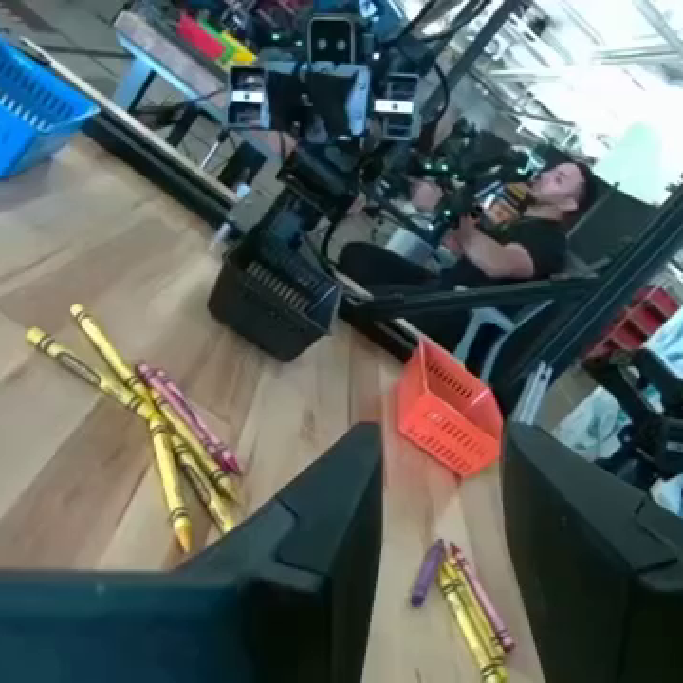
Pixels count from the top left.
- Is the list [the red crayon seen at (458, 556), the yellow Crayola crayon seen at (171, 480)] already sorted by image x from largest to smallest, with x growing rightward?
= yes
- Seen from the camera, does reaching the yellow Crayola crayon seen at (171, 480) from its right put the hand between the red crayon seen at (458, 556) and the yellow Crayola crayon seen at (171, 480)?
= yes
